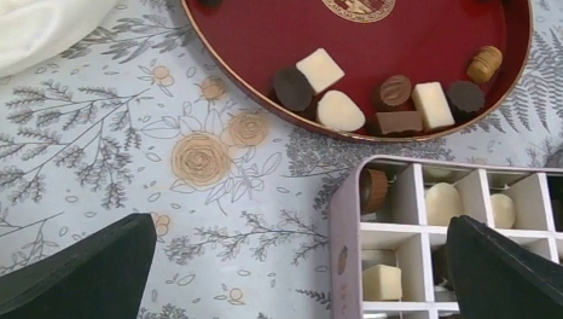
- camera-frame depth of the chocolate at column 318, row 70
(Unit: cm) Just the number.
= 37
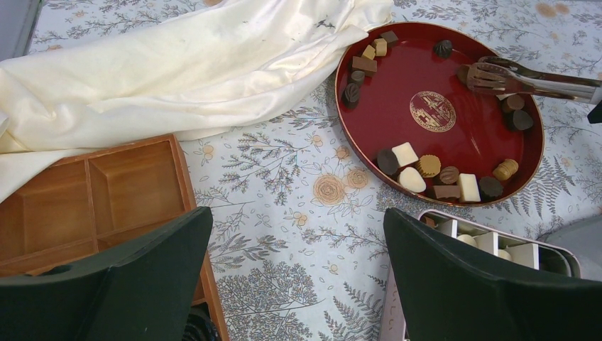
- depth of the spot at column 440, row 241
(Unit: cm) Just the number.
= 10
